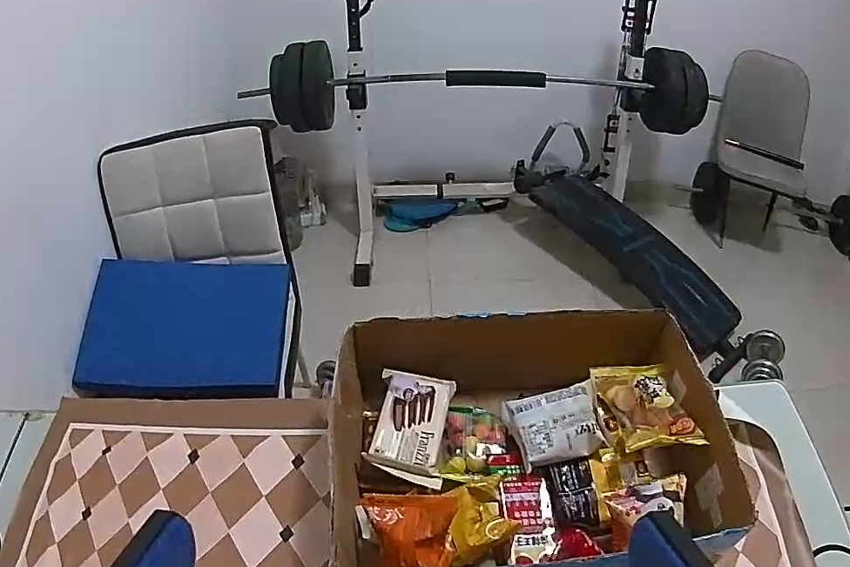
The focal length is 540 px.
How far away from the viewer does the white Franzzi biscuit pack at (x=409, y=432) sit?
About 49.9 cm.
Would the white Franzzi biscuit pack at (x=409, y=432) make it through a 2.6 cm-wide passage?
no
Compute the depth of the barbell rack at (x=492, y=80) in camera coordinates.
I'd estimate 161.9 cm.
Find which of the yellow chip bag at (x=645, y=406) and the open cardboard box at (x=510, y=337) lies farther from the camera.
The open cardboard box, it's more distant.
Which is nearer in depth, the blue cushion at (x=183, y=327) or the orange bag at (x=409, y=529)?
The orange bag.
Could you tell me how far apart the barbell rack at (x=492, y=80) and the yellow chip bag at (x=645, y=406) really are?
Approximately 151.7 cm.
